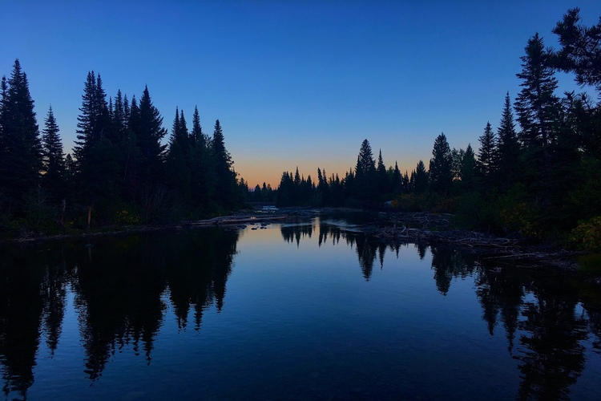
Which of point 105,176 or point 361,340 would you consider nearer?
point 361,340

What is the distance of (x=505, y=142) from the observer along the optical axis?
5406 centimetres

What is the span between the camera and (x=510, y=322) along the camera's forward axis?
15297mm

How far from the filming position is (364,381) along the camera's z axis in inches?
410

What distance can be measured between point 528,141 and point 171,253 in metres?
41.8

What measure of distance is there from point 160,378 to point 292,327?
5758mm

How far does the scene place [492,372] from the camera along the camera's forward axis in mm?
10922

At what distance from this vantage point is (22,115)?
181 ft

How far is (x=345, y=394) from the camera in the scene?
966 centimetres

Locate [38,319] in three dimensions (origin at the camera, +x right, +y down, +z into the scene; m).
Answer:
(-11.68, 5.31, 16.00)

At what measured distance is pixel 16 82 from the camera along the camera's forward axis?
6194 cm

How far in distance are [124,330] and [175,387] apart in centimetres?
592

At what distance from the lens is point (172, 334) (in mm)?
14289

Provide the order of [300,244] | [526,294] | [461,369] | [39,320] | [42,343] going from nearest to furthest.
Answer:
1. [461,369]
2. [42,343]
3. [39,320]
4. [526,294]
5. [300,244]

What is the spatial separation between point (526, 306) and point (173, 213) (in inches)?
2330

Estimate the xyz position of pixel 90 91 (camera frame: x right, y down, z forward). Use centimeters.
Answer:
(-4024, -2077, 6856)

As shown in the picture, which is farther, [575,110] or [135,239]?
[135,239]

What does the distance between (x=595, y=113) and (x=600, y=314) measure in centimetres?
1228

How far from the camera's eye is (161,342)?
13.6 m

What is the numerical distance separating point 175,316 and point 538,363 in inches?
561

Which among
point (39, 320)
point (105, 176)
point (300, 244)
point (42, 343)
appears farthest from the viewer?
point (105, 176)

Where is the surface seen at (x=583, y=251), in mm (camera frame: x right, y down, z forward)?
(20465, 3676, 25891)

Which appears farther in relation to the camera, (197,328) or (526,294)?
(526,294)
